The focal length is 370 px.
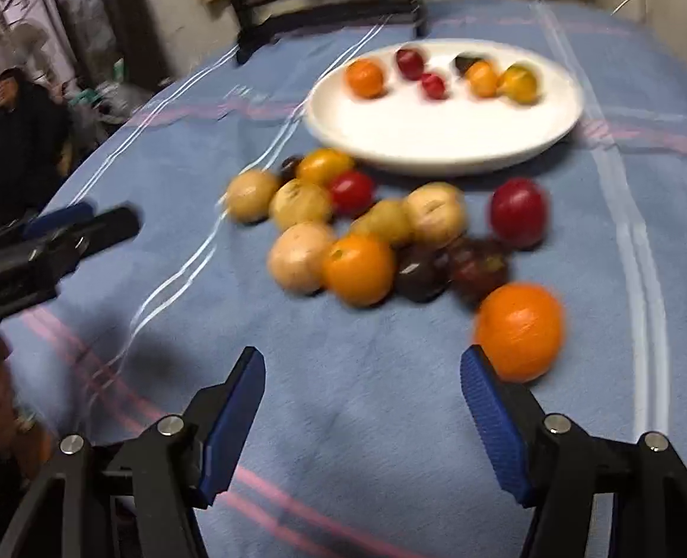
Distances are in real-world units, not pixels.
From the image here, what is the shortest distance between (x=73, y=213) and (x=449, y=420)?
258mm

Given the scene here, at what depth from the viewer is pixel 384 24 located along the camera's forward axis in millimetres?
550

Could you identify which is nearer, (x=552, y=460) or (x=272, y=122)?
(x=552, y=460)

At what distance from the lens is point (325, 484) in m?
0.145

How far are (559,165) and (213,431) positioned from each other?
10.96 inches

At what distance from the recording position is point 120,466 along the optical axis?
0.065m

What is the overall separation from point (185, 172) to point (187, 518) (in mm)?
367

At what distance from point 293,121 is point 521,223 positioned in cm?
27.6

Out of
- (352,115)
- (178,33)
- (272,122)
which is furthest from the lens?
(178,33)

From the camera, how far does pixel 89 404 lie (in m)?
0.187

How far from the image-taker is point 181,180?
345 mm

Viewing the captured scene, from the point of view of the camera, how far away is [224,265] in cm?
25.1

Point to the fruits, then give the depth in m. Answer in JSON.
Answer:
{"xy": [358, 270], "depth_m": 0.184}

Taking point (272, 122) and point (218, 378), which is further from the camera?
point (272, 122)

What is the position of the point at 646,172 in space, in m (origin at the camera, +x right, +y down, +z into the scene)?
(0.237, -0.080, 0.203)

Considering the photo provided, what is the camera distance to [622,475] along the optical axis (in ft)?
0.179

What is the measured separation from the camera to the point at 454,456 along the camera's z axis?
5.61 inches

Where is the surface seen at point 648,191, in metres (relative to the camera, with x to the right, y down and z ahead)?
(0.224, -0.062, 0.194)
